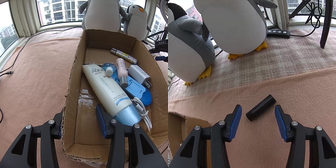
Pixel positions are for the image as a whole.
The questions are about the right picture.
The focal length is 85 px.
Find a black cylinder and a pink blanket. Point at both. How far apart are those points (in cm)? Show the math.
Black cylinder: pixel (261, 107), depth ≈ 12.6 cm
Pink blanket: pixel (319, 99), depth ≈ 11.5 cm
Gap across the image ≈ 10.1 cm
Depth gap = 12.6 - 11.5 = 1.1 cm
Distance = √(gap across the image² + depth gap²) = √(10.1² + 1.1²) = 10.2 cm
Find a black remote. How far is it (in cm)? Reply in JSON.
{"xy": [278, 33], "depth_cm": 19.1}
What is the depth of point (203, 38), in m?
0.156
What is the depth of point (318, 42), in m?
0.158
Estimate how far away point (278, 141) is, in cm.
11.0
